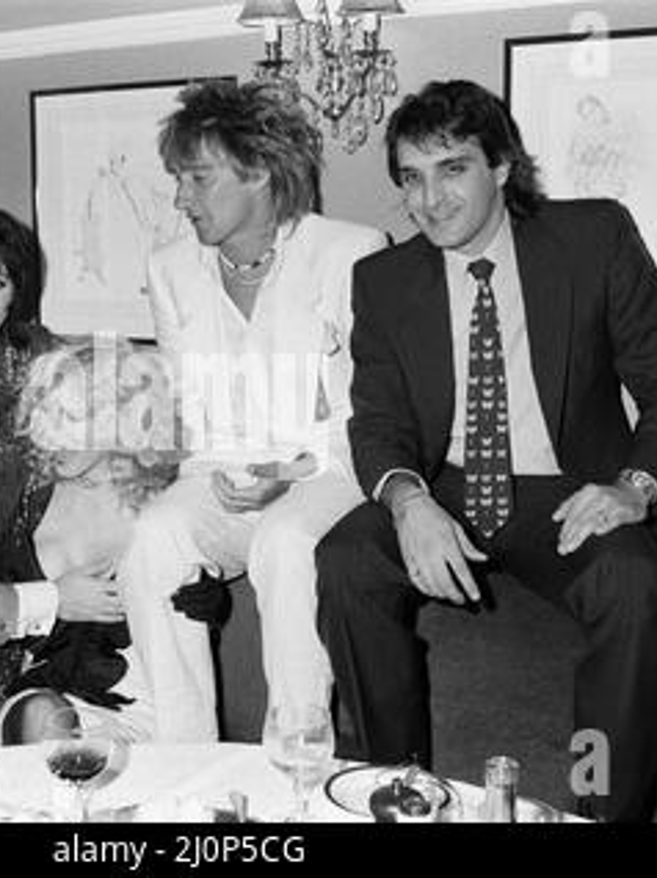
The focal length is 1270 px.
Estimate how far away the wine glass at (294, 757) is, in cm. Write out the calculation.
Edge pixels: (298, 709), (298, 821)
True size ≈ 14.2 cm
Size in pixels = 821 - 709 = 112 px
Depth = focal length × true size / size in pixels = 1270 × 14.2 / 112 = 161.0 cm
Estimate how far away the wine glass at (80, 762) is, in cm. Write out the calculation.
Edge pixels: (70, 710), (70, 821)
True size ≈ 14.1 cm
Size in pixels = 821 - 710 = 111 px
Depth = focal length × true size / size in pixels = 1270 × 14.1 / 111 = 161.3 cm
